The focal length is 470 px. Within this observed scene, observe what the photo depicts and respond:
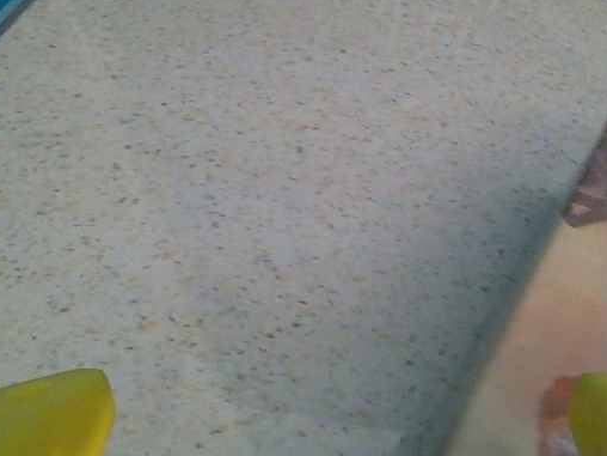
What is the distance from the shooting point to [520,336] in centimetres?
12.2

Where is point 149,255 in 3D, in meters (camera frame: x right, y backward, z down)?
(-0.075, -0.233, 0.013)

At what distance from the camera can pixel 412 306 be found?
0.715 ft

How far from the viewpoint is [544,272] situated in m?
0.13

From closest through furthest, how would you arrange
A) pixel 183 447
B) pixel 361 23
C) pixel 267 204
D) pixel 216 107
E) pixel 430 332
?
pixel 183 447 → pixel 430 332 → pixel 267 204 → pixel 216 107 → pixel 361 23

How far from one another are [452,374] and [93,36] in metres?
0.32

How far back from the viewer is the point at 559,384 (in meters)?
0.11

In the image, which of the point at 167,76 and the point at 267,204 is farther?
the point at 167,76

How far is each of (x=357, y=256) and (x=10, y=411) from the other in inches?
6.88

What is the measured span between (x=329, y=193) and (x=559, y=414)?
169 millimetres

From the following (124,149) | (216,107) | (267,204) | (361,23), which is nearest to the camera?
(267,204)

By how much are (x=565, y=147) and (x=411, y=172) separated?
0.11 m

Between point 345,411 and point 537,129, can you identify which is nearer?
point 345,411

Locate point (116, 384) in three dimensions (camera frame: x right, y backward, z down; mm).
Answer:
(-77, -196, 65)

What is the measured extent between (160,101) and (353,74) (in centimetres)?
12.9

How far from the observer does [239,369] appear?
7.89 inches

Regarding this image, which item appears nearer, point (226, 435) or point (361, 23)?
point (226, 435)

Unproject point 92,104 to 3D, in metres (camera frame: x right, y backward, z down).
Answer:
(-0.131, -0.296, -0.077)

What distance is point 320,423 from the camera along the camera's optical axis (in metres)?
0.19

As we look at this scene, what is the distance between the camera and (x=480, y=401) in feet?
0.37

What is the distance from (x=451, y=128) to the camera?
0.29 meters

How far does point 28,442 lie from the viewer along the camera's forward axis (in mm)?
74

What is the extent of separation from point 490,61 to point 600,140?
0.19 metres
